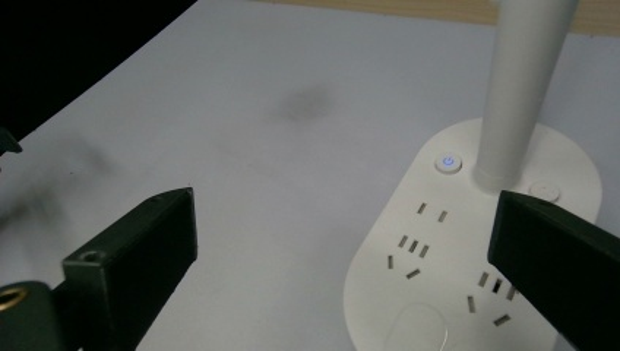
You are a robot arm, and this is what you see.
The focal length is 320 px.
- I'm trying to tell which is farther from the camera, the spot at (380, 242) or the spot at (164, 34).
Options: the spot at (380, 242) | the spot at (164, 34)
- the spot at (164, 34)
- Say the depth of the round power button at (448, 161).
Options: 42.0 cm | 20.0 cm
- 20.0 cm
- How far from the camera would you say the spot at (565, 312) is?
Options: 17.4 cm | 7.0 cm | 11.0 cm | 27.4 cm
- 7.0 cm
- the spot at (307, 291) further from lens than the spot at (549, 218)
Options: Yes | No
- Yes
